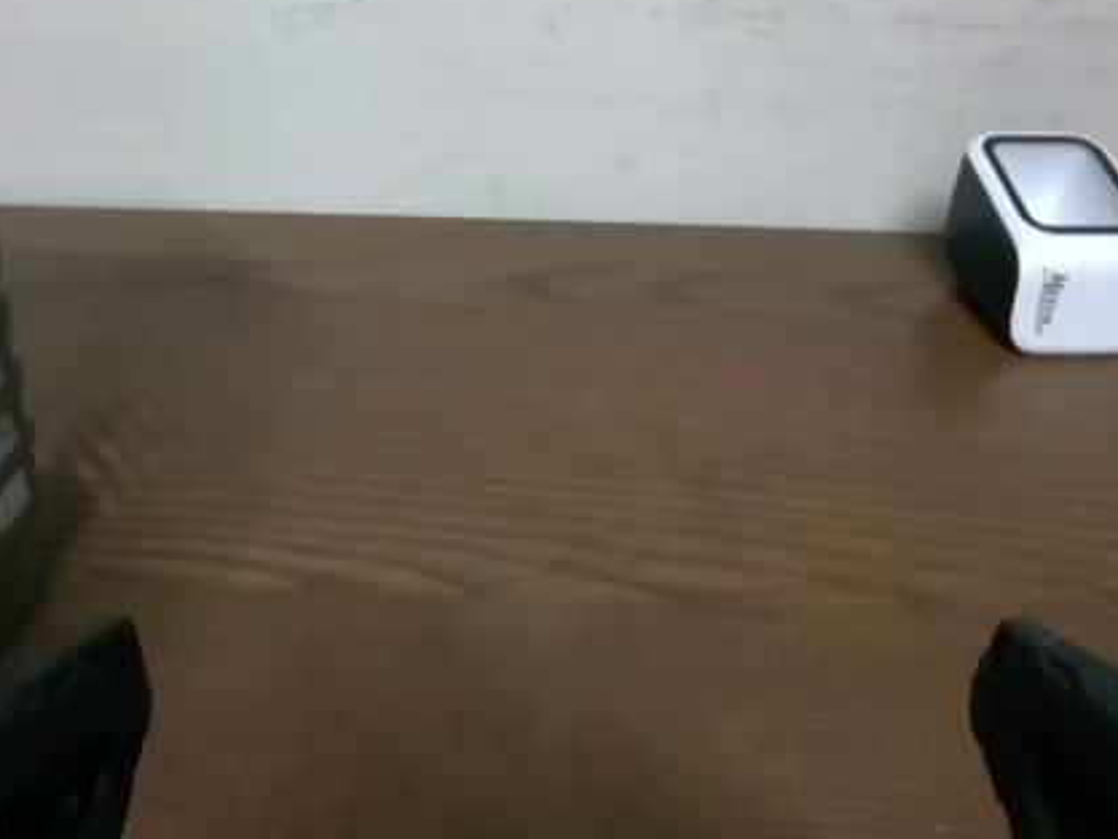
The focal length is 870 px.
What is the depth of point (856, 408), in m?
0.42
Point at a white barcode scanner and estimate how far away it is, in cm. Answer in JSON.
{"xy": [1065, 261], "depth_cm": 44.7}
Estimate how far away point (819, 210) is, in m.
0.60
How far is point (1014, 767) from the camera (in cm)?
8.6
